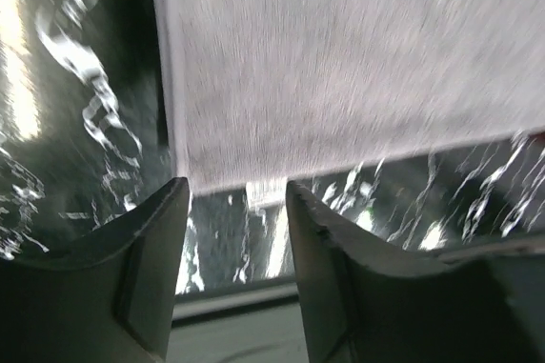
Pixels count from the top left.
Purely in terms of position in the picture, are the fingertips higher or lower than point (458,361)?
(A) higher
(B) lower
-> (A) higher
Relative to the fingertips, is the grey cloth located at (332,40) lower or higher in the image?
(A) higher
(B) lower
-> (A) higher
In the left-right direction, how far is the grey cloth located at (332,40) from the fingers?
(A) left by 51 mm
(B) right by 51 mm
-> (B) right by 51 mm
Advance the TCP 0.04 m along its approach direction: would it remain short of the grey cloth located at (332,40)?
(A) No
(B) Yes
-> (B) Yes
